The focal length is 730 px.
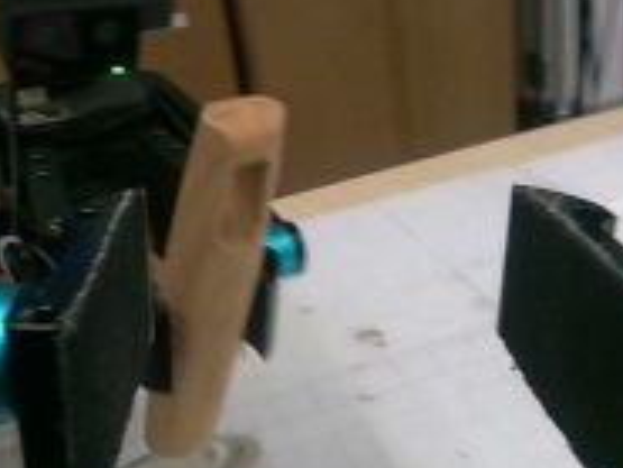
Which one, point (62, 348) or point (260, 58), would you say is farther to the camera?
point (260, 58)

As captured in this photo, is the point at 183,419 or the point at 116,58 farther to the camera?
the point at 116,58

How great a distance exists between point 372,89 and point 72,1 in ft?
5.63

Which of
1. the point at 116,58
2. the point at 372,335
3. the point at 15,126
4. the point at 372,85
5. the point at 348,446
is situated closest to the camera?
the point at 15,126

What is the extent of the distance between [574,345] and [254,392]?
1.090 feet

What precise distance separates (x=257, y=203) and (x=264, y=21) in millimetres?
1648

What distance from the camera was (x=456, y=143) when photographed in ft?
6.75

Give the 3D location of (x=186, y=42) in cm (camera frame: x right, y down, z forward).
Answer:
(-29.0, -44.6, 167.0)

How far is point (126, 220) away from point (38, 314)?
0.02 metres

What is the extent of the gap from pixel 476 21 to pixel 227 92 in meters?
0.72

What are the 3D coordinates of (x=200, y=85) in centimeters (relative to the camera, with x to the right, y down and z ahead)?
(-26.5, -35.1, 171.2)

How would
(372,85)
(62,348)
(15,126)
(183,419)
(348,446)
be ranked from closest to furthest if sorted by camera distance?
1. (62,348)
2. (183,419)
3. (15,126)
4. (348,446)
5. (372,85)

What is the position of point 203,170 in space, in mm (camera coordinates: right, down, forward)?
(-19, -11, 127)

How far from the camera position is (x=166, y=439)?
17.1cm

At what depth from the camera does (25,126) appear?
0.708 feet

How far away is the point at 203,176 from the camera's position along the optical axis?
127 mm

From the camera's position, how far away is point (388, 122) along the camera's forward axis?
1939mm

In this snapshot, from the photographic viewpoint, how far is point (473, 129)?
2075 millimetres

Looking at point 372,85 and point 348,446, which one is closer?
point 348,446

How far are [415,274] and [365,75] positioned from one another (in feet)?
4.72

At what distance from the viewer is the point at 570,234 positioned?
0.09m

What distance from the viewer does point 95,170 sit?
231mm

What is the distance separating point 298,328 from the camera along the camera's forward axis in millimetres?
455
